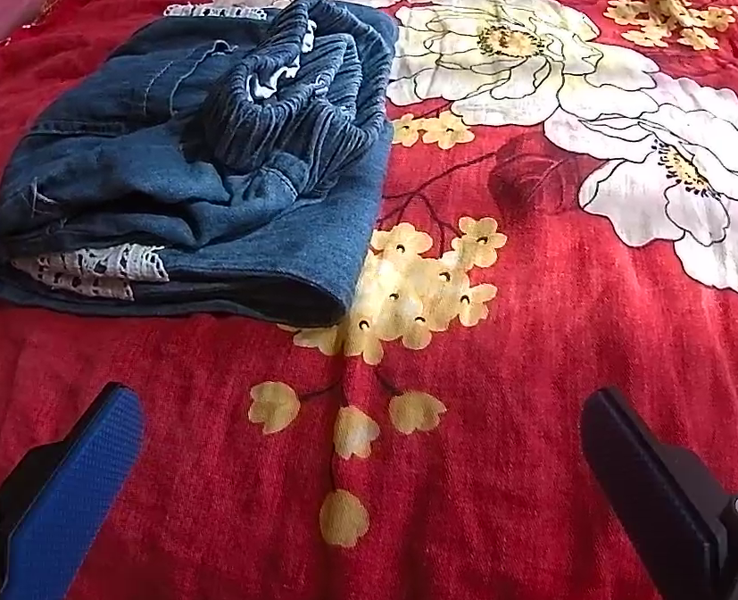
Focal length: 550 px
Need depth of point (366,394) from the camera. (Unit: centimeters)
approx. 17.7 centimetres
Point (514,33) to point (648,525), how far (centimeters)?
approx. 30.9 centimetres
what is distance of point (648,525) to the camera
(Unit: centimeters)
approx. 8.1 centimetres
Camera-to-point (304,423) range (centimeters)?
approx. 17.4 centimetres
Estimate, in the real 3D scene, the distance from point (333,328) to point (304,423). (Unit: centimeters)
approx. 3.7 centimetres
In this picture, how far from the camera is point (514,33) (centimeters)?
approx. 30.6 centimetres
